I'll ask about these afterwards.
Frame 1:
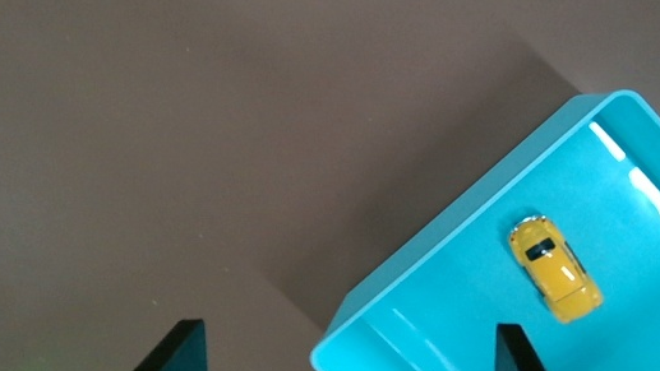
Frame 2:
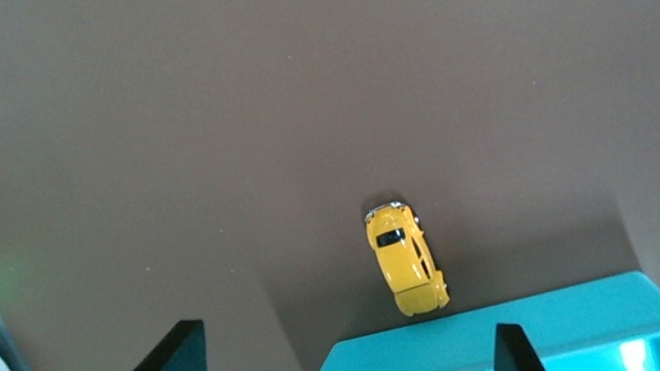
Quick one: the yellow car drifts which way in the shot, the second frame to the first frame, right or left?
right
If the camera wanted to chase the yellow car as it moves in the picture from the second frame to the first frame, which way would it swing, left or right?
right
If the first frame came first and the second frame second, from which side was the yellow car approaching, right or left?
right
